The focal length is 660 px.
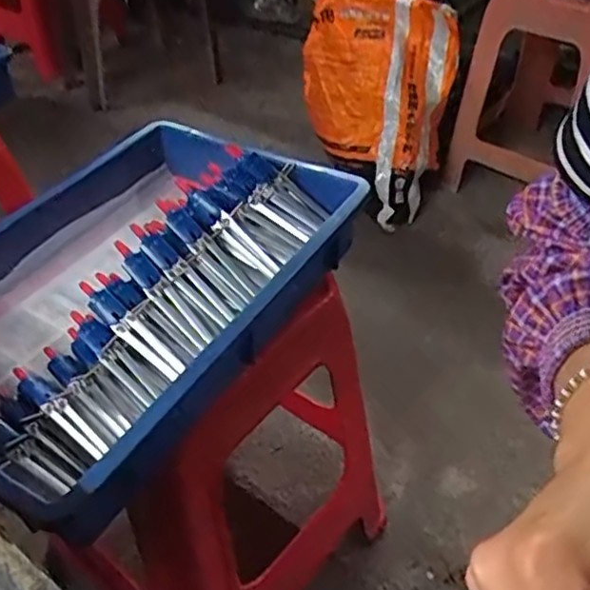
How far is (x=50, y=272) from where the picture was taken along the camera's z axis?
2.207ft

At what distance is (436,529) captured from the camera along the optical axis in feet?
3.181

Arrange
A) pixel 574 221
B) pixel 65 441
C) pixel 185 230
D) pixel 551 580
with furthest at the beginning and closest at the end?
pixel 185 230, pixel 65 441, pixel 574 221, pixel 551 580

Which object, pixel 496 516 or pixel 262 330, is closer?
pixel 262 330

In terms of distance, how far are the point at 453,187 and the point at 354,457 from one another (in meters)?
0.833

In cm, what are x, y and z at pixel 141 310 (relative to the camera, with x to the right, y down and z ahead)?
(-13.3, 1.4, 57.1)

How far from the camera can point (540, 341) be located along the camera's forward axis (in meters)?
0.373

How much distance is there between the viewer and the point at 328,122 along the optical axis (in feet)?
4.770

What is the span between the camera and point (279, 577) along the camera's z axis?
0.769m

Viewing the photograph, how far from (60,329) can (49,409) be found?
10.1cm

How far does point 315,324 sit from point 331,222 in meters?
0.106

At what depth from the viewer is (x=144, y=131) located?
74.4 centimetres

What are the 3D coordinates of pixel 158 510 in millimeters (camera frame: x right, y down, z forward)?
(-121, 191, 586)

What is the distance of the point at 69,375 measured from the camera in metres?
0.558

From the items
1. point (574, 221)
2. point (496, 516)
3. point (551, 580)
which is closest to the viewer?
point (551, 580)

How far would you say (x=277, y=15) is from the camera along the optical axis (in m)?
2.305

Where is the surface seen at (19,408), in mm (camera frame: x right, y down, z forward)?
(-224, 92, 536)

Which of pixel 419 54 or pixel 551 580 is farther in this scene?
pixel 419 54

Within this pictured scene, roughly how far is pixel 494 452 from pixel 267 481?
0.352m

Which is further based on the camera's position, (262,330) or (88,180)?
(88,180)

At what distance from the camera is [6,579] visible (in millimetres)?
296

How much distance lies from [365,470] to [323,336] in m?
0.249

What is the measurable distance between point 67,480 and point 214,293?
0.210m
